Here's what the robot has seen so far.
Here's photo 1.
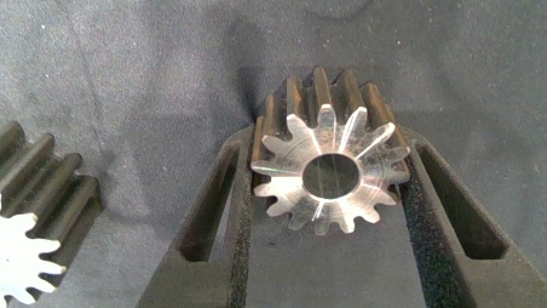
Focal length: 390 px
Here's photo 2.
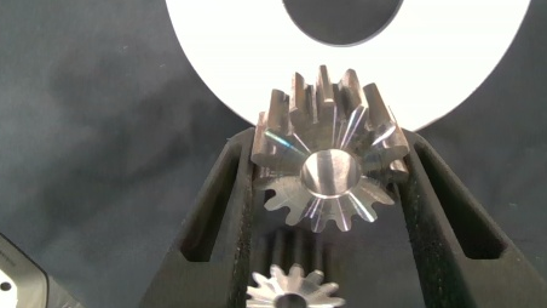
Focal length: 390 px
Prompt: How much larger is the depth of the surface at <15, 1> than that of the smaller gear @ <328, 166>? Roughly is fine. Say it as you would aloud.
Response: sixty-seven millimetres

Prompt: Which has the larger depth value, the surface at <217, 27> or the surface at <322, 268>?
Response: the surface at <322, 268>

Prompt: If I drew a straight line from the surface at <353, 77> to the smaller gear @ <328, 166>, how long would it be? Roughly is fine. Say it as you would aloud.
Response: thirty millimetres

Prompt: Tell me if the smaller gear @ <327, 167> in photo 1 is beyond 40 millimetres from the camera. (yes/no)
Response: yes

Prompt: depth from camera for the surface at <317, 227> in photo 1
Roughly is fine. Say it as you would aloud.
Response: one hundred twelve millimetres

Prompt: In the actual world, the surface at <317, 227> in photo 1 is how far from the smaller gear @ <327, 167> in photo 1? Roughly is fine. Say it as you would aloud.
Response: eighteen millimetres

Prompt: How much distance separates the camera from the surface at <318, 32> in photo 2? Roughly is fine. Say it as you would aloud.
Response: one hundred sixty millimetres

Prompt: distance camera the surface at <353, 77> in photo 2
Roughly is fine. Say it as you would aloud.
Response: one hundred fifteen millimetres

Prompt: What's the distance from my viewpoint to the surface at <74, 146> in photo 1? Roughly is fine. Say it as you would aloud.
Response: one hundred nineteen millimetres

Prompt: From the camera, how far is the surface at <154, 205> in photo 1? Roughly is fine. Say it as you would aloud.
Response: one hundred thirty-two millimetres

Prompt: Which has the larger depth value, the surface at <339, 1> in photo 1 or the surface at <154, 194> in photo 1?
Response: the surface at <154, 194> in photo 1

